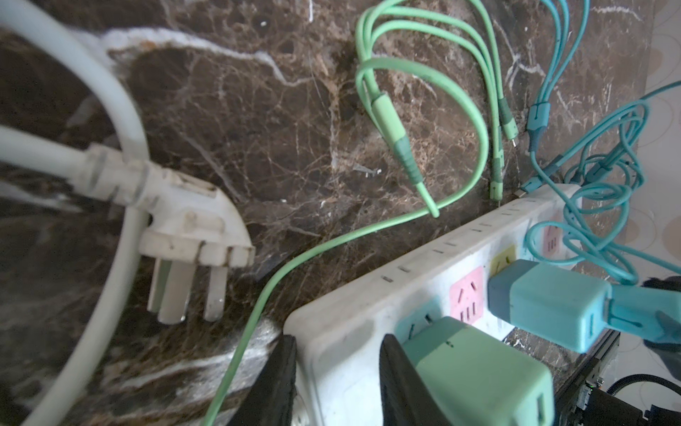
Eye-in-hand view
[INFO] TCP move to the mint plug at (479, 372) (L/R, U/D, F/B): 5.3 centimetres right, 0.3 centimetres down and 0.8 centimetres back.
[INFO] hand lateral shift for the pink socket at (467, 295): 7.7 centimetres right.
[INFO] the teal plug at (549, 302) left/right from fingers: 11.8 centimetres right.
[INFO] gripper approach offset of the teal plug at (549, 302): 3.4 centimetres.
